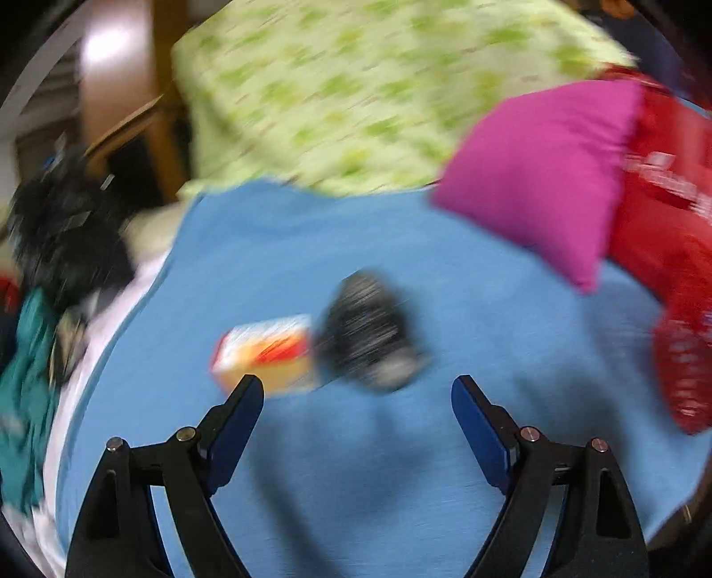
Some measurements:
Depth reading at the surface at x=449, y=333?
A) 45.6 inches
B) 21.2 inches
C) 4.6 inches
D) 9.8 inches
D) 9.8 inches
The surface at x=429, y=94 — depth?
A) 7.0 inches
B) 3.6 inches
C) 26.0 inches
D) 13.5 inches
C) 26.0 inches
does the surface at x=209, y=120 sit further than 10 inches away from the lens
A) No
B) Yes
B) Yes
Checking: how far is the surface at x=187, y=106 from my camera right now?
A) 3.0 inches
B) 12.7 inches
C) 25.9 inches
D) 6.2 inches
C) 25.9 inches
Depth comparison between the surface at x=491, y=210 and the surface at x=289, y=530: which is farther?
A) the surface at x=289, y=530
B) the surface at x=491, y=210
B) the surface at x=491, y=210
